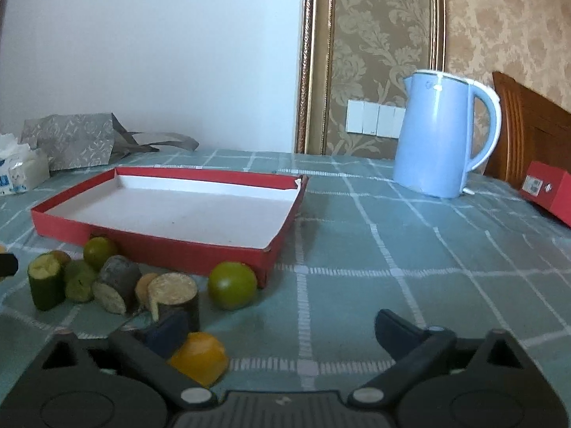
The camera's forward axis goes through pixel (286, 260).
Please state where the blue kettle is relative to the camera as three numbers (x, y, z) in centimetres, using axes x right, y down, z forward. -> [27.7, -14.3, 47.1]
